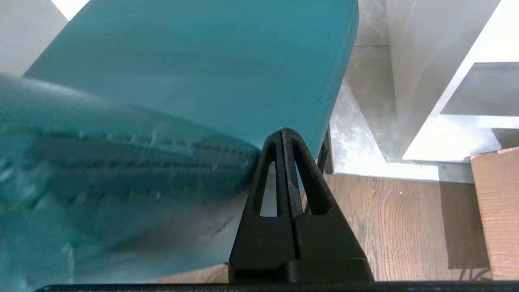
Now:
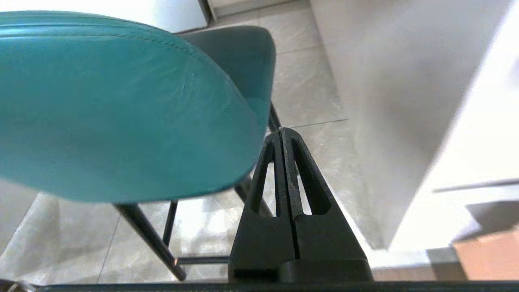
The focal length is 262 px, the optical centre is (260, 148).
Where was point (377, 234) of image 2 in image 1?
[395, 149]
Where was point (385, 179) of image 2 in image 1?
[423, 76]
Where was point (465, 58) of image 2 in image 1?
out of view
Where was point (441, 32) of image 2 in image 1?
out of view
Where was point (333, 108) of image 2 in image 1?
[377, 32]
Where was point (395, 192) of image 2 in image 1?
[432, 82]
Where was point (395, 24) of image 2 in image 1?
out of view
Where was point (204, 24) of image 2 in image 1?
out of view
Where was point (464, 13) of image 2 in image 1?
out of view
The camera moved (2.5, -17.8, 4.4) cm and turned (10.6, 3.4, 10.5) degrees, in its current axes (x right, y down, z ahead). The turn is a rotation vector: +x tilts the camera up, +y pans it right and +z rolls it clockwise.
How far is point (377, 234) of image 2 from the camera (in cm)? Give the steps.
Match in image 1: (395, 149)
Lens distortion: small
Corrected for the turn = (395, 149) rotated by (-10.6, -3.4, -10.5) degrees = (379, 174)
Parallax in y = 174 - 234 = -60 px
Pixels from centre = 174 - 148 = 26 px
Depth = (focal length · move down - pixels from centre · move ahead) / parallax = (262 · (-17.8) - 26 · 4.4) / (-60) = (-4663.6 - 114.4) / (-60) = -4778 / (-60) = 79.6 cm
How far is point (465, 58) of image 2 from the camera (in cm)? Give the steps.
Match in image 1: out of view, so can't triangulate
Estimated depth ≈ 23.8 cm
